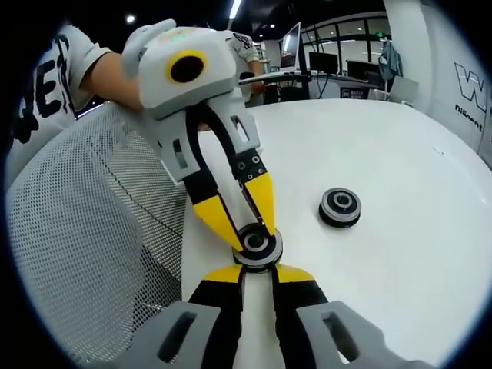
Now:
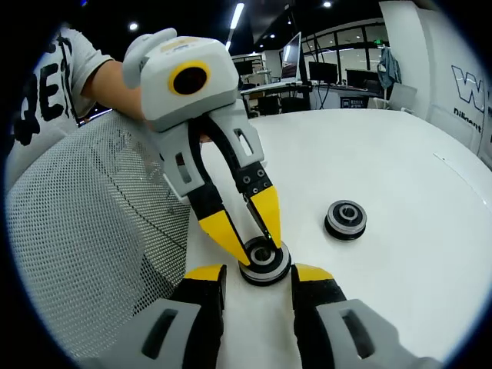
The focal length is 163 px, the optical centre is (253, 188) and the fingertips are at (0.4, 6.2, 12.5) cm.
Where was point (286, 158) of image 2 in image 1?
[282, 146]
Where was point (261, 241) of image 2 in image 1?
[255, 227]
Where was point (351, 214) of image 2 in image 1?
[345, 202]
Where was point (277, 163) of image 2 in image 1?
[274, 152]
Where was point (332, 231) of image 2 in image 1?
[326, 218]
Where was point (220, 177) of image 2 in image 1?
[216, 165]
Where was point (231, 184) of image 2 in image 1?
[227, 170]
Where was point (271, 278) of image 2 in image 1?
[263, 265]
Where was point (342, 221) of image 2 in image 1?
[336, 209]
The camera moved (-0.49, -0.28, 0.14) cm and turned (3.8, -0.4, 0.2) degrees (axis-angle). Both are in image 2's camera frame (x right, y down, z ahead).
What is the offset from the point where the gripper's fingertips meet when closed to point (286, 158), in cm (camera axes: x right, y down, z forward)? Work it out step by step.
Same point in image 1: (282, 146)
Lens distortion: small
Without the rotation = (282, 146) rotated by (-3.8, 0.4, -0.2) degrees = (283, 157)
Disparity in x = 283 - 286 = -3 px, too small to triangulate
Depth by eye ≈ 27.4 cm
Right of the camera ≈ 5.6 cm
Down from the camera ≈ -5.2 cm
Offset = (right, down, depth) - fingertips = (5.6, -5.2, 27.4) - (0.4, 6.2, 12.5) = (5.2, -11.4, 14.9) cm
Between the fingers? no
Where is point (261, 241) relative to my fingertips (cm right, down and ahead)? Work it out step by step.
Same point in image 1: (255, 227)
Lens distortion: small
Without the rotation = (255, 227) rotated by (-3.8, 0.4, -0.2) degrees = (256, 239)
Disparity in x = 256 - 261 = -5 px, too small to triangulate
Depth by eye ≈ 13.1 cm
Right of the camera ≈ 0.7 cm
Down from the camera ≈ 4.4 cm
Offset = (right, down, depth) - fingertips = (0.7, 4.4, 13.1) - (0.4, 6.2, 12.5) = (0.3, -1.8, 0.6) cm
Between the fingers? no
